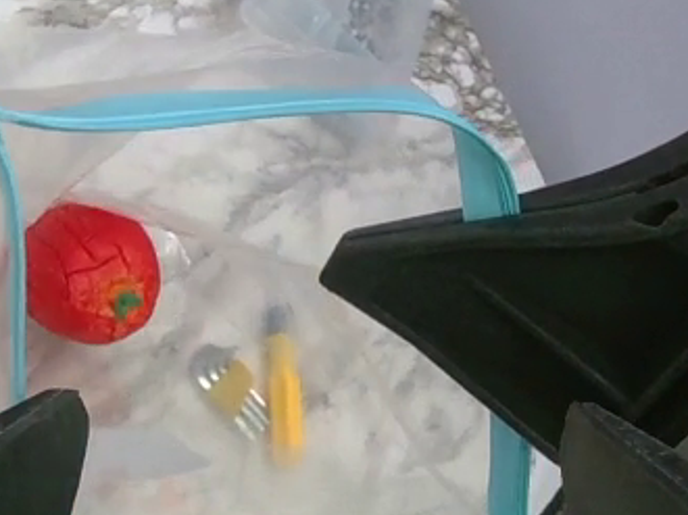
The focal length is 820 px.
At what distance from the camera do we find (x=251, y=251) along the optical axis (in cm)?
52.1

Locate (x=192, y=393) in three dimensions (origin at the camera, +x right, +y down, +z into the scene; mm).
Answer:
(-87, 78, 464)

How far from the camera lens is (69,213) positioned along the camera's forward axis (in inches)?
14.20

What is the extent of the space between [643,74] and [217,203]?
16.36 inches

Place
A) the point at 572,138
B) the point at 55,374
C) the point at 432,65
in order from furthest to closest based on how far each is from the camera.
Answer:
the point at 572,138 > the point at 432,65 > the point at 55,374

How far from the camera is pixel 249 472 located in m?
0.47

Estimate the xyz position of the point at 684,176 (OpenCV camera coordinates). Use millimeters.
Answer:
(75, -18, 181)

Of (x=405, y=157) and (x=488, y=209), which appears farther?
(x=405, y=157)

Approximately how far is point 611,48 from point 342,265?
60.4 cm

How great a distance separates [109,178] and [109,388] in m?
0.12

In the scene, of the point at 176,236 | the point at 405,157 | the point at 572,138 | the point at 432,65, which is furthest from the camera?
the point at 572,138

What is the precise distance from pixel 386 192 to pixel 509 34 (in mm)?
257

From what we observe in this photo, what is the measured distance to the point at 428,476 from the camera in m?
0.57

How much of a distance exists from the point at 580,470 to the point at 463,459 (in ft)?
1.59

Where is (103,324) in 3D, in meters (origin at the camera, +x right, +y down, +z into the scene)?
(-0.103, 0.029, 0.349)

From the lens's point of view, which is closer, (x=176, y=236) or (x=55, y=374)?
(x=55, y=374)

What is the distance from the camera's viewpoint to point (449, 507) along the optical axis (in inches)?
22.66

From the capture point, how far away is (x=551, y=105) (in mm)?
779

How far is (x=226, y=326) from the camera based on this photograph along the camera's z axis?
1.616 feet

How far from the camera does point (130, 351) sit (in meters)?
0.45

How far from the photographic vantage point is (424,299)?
20.0 cm

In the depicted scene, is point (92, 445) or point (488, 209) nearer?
point (488, 209)

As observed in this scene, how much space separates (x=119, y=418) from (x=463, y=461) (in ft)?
0.91
